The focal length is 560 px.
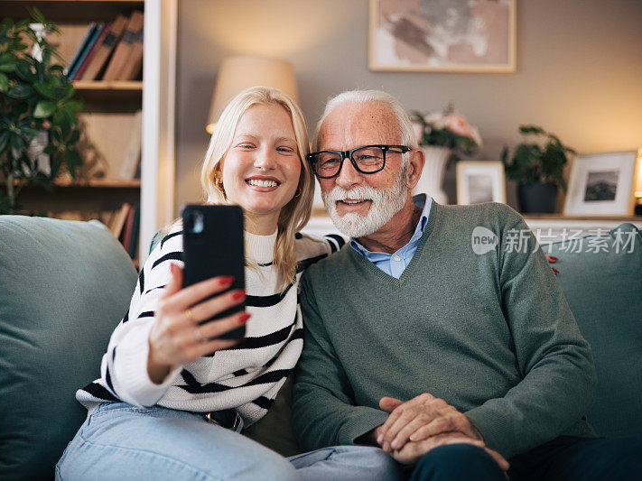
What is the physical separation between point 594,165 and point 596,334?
64.6 inches

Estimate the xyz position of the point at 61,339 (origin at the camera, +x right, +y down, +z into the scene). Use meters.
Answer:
(-0.48, 0.18, 1.02)

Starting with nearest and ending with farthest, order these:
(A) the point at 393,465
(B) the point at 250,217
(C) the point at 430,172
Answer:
(A) the point at 393,465 < (B) the point at 250,217 < (C) the point at 430,172

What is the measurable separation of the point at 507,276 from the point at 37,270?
95 centimetres

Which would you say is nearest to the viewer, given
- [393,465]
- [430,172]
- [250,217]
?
[393,465]

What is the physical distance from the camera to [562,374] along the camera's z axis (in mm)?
1044

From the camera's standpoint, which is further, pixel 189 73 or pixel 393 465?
pixel 189 73

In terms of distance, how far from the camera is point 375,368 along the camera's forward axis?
1166mm

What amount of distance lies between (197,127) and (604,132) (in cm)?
212

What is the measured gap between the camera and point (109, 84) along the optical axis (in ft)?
8.64

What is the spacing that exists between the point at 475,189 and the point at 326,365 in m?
1.70

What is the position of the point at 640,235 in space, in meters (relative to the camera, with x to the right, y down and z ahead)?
(0.83, -0.01, 1.47)

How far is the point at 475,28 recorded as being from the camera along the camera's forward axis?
2869 millimetres

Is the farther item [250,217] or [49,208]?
[49,208]

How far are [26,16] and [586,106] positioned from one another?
9.61ft

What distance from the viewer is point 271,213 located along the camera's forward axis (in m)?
1.17

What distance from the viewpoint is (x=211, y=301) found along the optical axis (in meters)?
0.73

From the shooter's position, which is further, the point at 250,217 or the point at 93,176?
the point at 93,176

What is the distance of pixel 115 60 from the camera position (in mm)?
2648

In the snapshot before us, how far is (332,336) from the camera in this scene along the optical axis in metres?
1.21

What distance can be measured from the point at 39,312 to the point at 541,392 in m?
0.93

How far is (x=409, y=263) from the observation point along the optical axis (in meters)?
1.22

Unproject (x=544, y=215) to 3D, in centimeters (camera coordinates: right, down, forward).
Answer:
(98, -11, 246)
